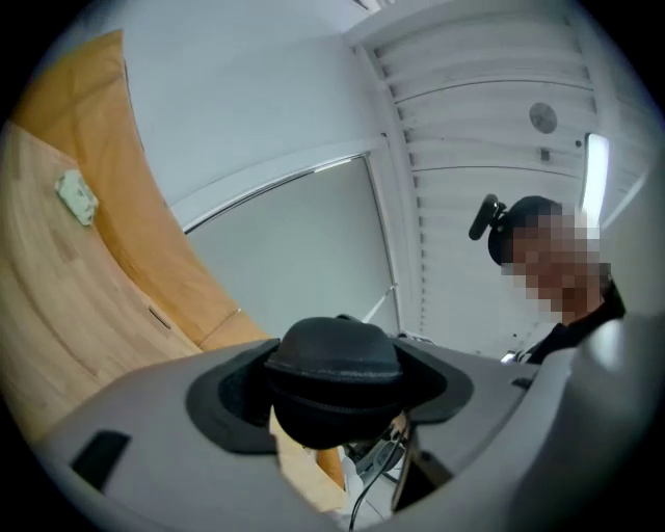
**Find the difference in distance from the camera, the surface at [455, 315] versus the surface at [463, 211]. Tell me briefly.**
About 2 feet.

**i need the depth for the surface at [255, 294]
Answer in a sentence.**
It's roughly 3 feet from the lens.

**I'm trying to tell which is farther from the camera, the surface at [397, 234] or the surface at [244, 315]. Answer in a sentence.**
The surface at [397, 234] is further away.

